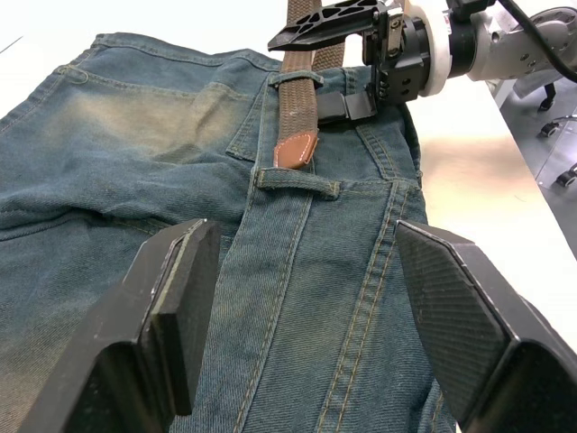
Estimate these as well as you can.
Operator: Range to the spot at (61,84)?
Robot: roughly 33.8 cm
Operator: Can you tell me which is farther away, the spot at (118,22) or the spot at (235,339)?
Robot: the spot at (118,22)
Operator: From where the camera stands, is the spot at (414,29) or the spot at (210,60) closer?
Robot: the spot at (414,29)
Operator: how far between the spot at (494,271) and the spot at (235,339)
Robot: roughly 15.0 cm
Operator: Please compute the straight-line distance between the spot at (150,216) and the spot at (118,22).
Robot: roughly 39.9 cm
Operator: In this picture, how far from the camera is the spot at (494,271)?
Robot: roughly 6.7 cm
